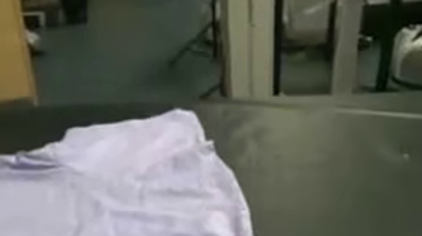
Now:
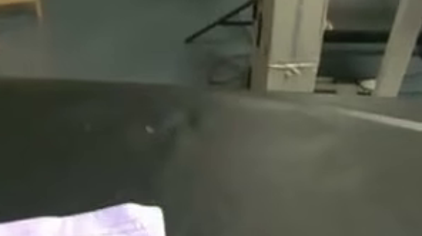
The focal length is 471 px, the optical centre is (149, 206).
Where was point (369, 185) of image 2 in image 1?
[268, 135]
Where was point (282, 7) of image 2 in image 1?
[237, 76]
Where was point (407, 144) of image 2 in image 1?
[292, 116]
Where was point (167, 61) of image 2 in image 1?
hidden
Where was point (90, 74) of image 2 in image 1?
hidden
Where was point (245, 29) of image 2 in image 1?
hidden
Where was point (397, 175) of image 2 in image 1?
[284, 130]
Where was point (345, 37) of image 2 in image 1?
hidden
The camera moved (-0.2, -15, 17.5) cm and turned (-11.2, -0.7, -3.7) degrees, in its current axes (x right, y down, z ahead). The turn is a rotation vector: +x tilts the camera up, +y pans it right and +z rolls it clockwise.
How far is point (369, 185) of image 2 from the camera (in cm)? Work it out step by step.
Match in image 1: (268, 135)
Lens distortion: small
Without the rotation = (268, 135) rotated by (11.2, 0.7, 3.7) degrees = (288, 45)
Parallax in y = 45 - 185 = -140 px
Pixels from centre = 45 - 206 = -161 px
Depth = (focal length × move down - pixels from centre × move ahead) / parallax = (471 × (-15) - (-161) × 17.5) / (-140) = (-7065 - (-2817.5)) / (-140) = -4247.5 / (-140) = 30.3 cm
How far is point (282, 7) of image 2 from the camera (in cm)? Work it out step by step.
Match in image 1: (237, 76)
Lens distortion: small
Without the rotation = (237, 76) rotated by (11.2, 0.7, 3.7) degrees = (262, -24)
Parallax in y = -24 - 7 = -31 px
Pixels from centre = -24 - 206 = -230 px
Depth = (focal length × move down - pixels from centre × move ahead) / parallax = (471 × (-15) - (-230) × 17.5) / (-31) = (-7065 - (-4025)) / (-31) = -3040 / (-31) = 98.1 cm
